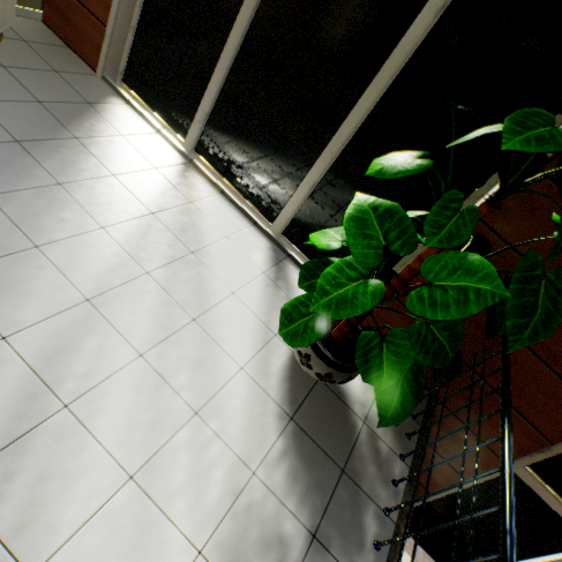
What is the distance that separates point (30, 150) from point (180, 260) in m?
1.44

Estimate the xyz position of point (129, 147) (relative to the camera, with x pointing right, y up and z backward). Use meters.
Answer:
(-1.49, 1.32, -3.69)

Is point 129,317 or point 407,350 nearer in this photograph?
point 407,350

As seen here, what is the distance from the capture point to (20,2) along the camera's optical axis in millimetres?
4091

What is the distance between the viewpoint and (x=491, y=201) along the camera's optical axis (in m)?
1.99

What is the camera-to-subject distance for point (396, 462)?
9.41 feet

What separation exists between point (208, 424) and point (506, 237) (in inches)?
103

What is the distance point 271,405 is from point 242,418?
26 cm

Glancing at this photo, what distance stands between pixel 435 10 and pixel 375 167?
5.27 ft

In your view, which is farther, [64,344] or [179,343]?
[179,343]

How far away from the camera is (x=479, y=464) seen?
373 cm

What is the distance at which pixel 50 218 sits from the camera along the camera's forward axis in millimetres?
2634

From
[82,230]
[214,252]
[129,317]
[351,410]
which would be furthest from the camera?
[214,252]

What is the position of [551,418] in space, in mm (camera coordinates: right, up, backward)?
(2387, -1213, -3220)

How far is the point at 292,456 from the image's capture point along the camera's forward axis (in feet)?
7.96

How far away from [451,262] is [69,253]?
7.83ft

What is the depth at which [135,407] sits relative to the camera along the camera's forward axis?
2101mm

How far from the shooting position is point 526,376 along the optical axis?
319cm

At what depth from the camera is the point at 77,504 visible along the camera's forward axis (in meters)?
1.69

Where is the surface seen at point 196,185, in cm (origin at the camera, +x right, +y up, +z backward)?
(-88, 100, -388)

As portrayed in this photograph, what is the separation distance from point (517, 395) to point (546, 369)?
0.36 meters

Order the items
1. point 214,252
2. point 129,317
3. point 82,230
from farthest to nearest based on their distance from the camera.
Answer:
point 214,252 > point 82,230 > point 129,317

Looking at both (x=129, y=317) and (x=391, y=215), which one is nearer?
(x=391, y=215)
